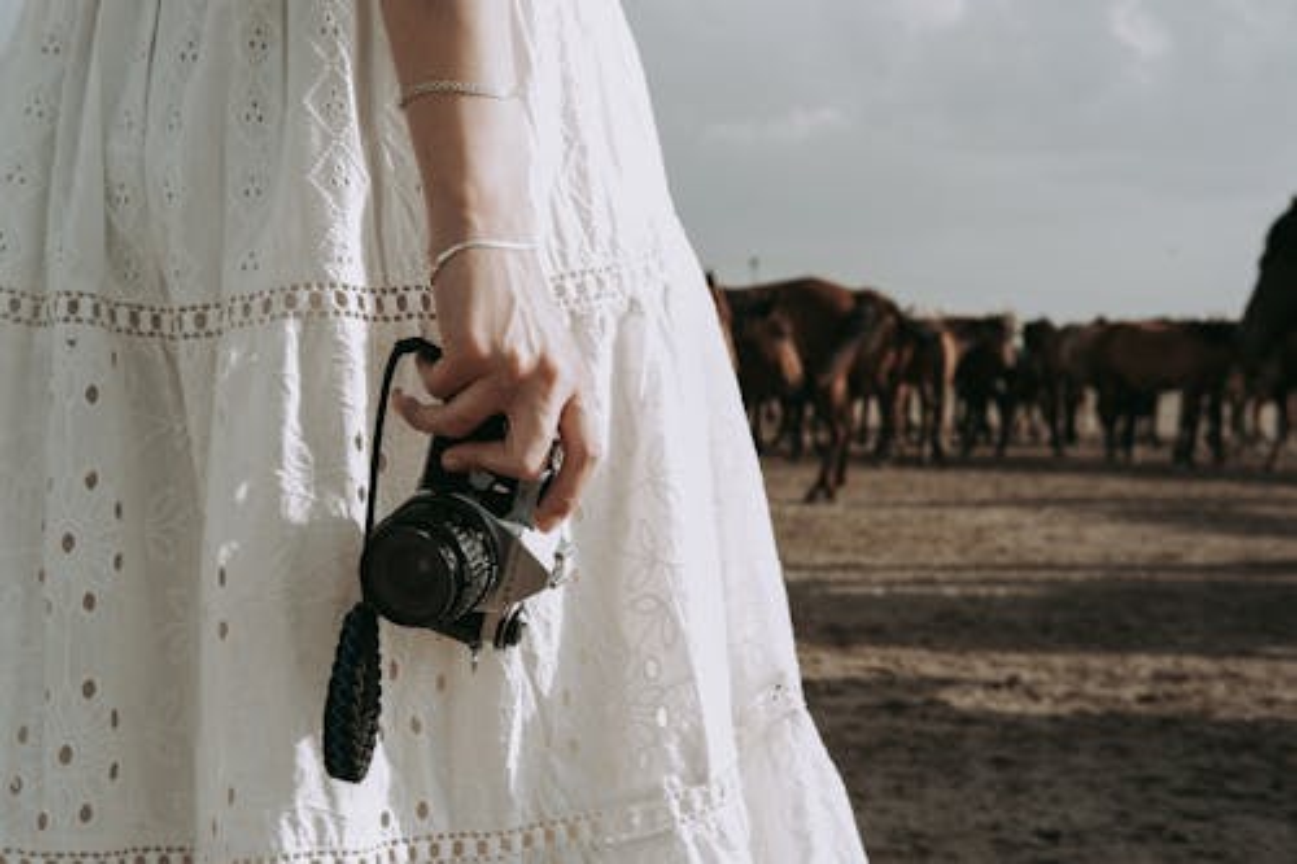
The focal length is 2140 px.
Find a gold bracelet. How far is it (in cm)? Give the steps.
Position in the image: (455, 89)
Edge pixels: (403, 92), (517, 89)
Size in the image = sqrt((517 - 403)^2 + (92 - 89)^2) = 114 px
True size: about 6.5 cm
Distance from the camera = focal length * true size / size in the image = 2140 * 6.5 / 114 = 122.0 cm
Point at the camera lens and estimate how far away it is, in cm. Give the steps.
Position in the image: (429, 566)
Edge pixels: (367, 587), (491, 546)
Size in the image = sqrt((491 - 367)^2 + (587 - 546)^2) = 131 px
True size: about 7.1 cm
Distance from the camera = focal length * true size / size in the image = 2140 * 7.1 / 131 = 116.0 cm
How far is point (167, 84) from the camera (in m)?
1.31
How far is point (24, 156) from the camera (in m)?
1.33
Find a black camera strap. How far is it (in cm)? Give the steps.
Position in the image: (361, 629)
Edge pixels: (341, 779), (408, 338)
Size in the image = sqrt((408 - 341)^2 + (779 - 338)^2) = 446 px
True size: about 24.6 cm
Distance from the camera = focal length * true size / size in the image = 2140 * 24.6 / 446 = 118.0 cm
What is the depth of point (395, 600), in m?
1.16
